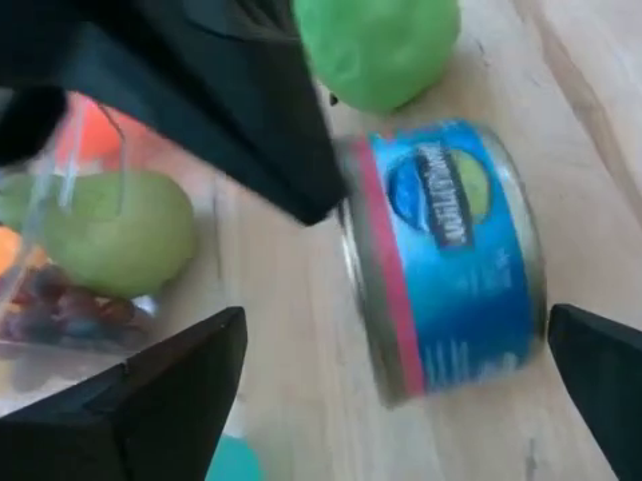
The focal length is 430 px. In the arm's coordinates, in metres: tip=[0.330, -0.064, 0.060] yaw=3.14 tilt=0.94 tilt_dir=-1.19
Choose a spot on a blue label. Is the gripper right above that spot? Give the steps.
Blue label: at (447, 254)
Going straight down, the gripper lands at: (398, 320)
Error right in the picture ≈ 0.017 m
Error up in the picture ≈ 0.010 m
Picture right, in the arm's axes = (cos(yaw), sin(yaw)) = (cos(3.14), sin(3.14)) = (-1.000, 0.002)
Picture up, in the arm's axes = (-sin(yaw), cos(yaw)) = (-0.002, -1.000)
Move = error right × picture right + error up × picture up = 0.017 × (-1.000, 0.002) + 0.010 × (-0.002, -1.000) = (-0.017, -0.010) m
Goal = tip + move = (0.330, -0.064) + (-0.017, -0.010) = (0.313, -0.074) m
Distance to move = √((-0.017)² + (-0.010)²) = 0.01972 m
Lined up (within 0.02 m)? 0.01972 < 0.02, so yes
